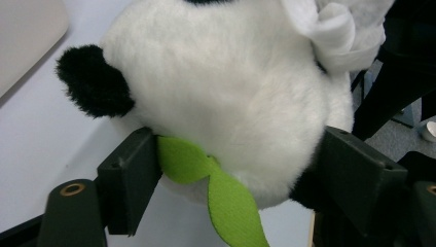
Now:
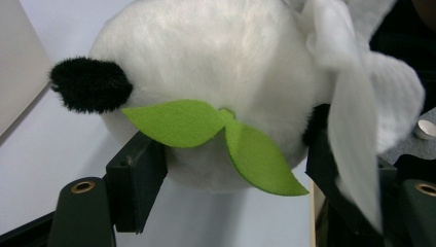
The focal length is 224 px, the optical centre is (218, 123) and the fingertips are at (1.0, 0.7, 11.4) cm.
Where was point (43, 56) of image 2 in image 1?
[63, 12]
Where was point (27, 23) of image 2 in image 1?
out of view
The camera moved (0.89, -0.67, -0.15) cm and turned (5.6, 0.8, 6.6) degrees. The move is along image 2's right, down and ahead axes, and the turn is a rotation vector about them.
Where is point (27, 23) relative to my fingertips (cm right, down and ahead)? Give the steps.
Match in image 1: out of view, so can't triangulate
Depth ≈ 20.7 cm
Right of the camera ≈ -17.8 cm
Down from the camera ≈ -9.4 cm
Offset = (right, down, depth) − fingertips = (-17.8, -9.4, 20.7) − (1.0, 0.7, 11.4) = (-18.8, -10.1, 9.3) cm
Between the fingers? no
